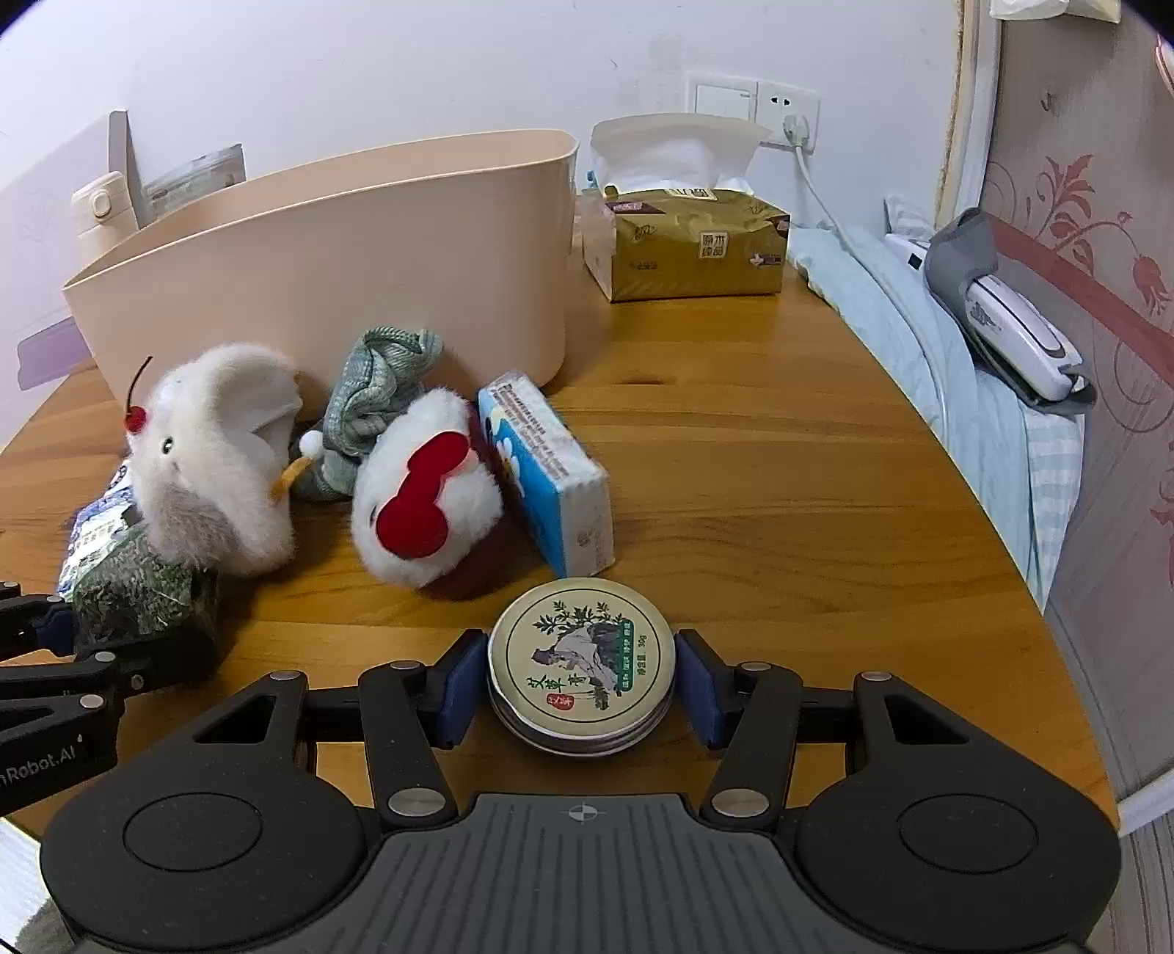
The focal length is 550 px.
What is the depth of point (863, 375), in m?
0.29
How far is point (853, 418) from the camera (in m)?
0.26
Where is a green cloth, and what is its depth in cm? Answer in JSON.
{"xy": [376, 385], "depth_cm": 17.9}
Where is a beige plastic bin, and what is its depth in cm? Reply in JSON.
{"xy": [450, 236], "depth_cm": 19.1}
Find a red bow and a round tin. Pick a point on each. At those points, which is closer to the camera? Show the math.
Red bow: at (409, 525), depth: about 14.8 cm
Round tin: at (580, 654), depth: about 12.7 cm
Compare the depths: 12.7 < 14.8
Closer: round tin
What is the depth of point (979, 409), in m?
0.38
